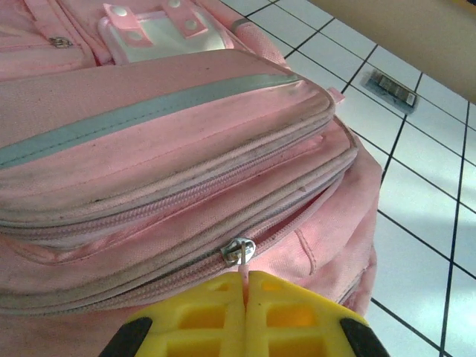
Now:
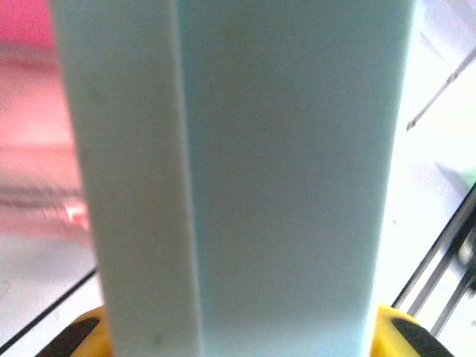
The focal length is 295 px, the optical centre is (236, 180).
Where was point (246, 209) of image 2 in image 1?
out of view
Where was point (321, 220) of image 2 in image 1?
out of view
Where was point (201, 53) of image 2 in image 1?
out of view
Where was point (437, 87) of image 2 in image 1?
[456, 164]
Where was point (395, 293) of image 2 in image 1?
out of view
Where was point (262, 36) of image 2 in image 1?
out of view
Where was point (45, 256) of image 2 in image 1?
out of view
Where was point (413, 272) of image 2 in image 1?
out of view
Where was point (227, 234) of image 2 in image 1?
out of view
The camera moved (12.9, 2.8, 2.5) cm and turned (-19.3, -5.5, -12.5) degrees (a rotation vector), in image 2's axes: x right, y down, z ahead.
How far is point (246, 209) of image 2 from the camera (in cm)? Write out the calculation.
In image 1: out of view, so can't triangulate
Depth by eye ≈ 5.4 cm
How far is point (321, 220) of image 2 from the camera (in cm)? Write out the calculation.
In image 1: out of view, so can't triangulate
Depth by eye ≈ 5.5 cm
